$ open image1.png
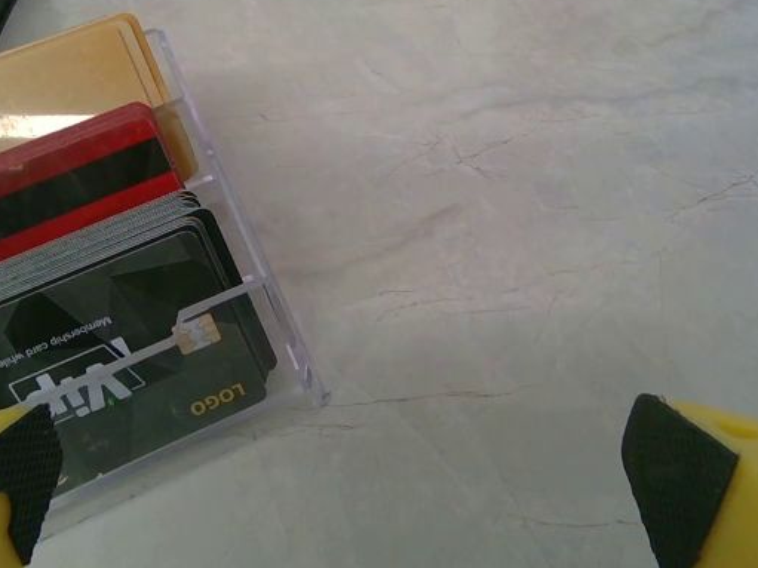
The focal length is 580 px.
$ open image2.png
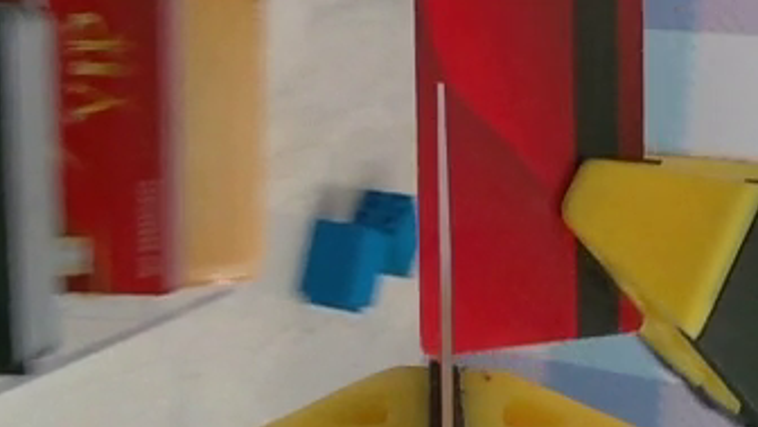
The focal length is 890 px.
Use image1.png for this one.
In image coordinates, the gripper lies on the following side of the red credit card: right.
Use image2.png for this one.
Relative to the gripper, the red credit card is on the right.
